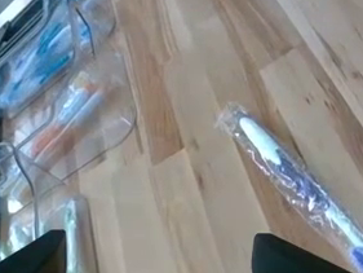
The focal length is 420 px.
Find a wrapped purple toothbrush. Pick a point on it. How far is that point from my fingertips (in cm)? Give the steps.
Where the fingertips would meet: pixel (164, 259), depth ≈ 11.0 cm
Wrapped purple toothbrush: pixel (297, 189), depth ≈ 31.0 cm
Forward = object depth - fingertip depth = 31.0 - 11.0 = 20.0 cm
Right of the fingertips ≈ 11.8 cm
Down from the fingertips ≈ -1.7 cm
Total distance = sqrt(forward^2 + right^2 + down^2) = sqrt(20.0^2 + 11.8^2 + (-1.7)^2) = 23.3 cm
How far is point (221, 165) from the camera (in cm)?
36.3
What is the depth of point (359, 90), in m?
0.31
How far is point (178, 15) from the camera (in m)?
0.48
